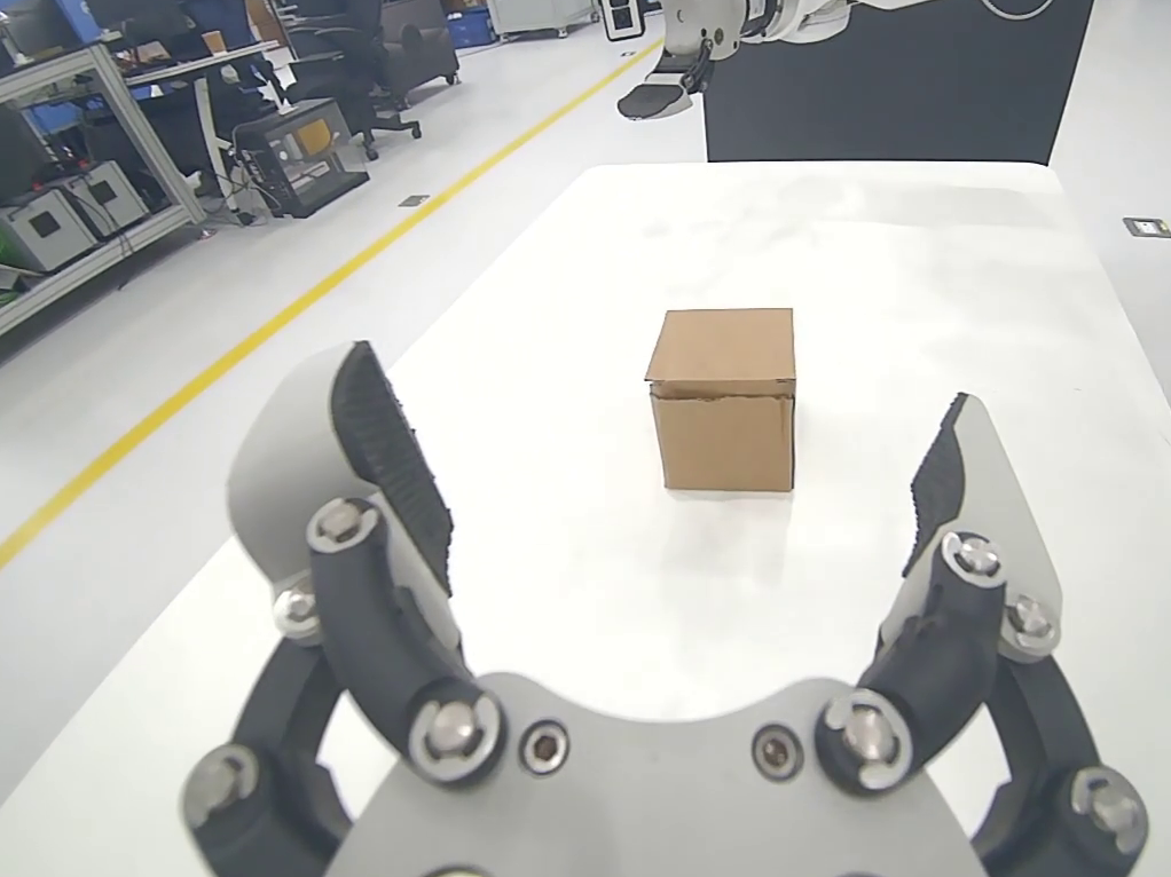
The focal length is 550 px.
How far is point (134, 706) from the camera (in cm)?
28.4
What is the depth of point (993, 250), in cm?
50.3
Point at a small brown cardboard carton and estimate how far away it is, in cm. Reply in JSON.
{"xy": [721, 371], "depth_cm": 30.2}
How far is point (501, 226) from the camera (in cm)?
224.9
